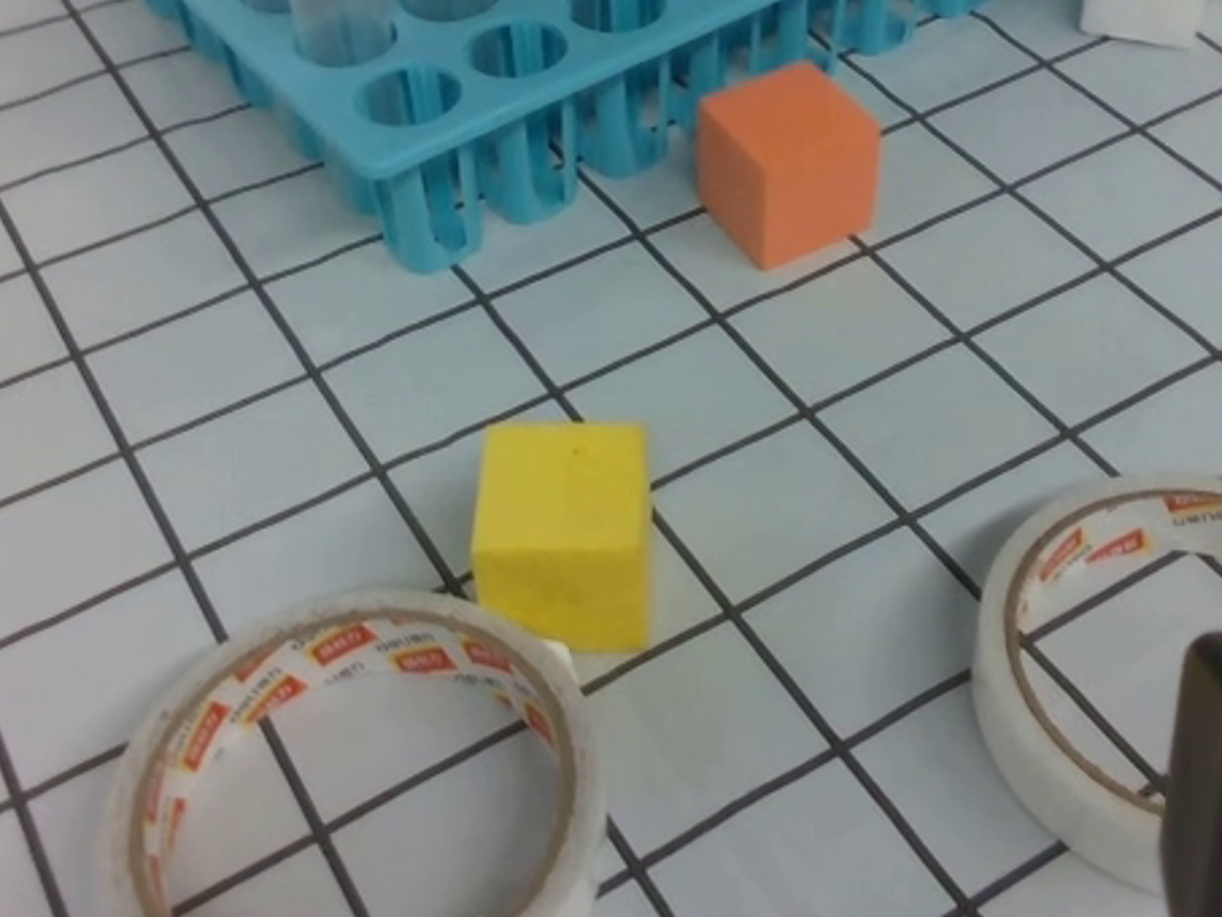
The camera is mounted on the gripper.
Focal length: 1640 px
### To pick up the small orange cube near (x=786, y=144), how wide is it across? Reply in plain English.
My estimate is 50 mm.

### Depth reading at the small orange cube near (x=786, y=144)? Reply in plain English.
Roughly 411 mm from the viewpoint.

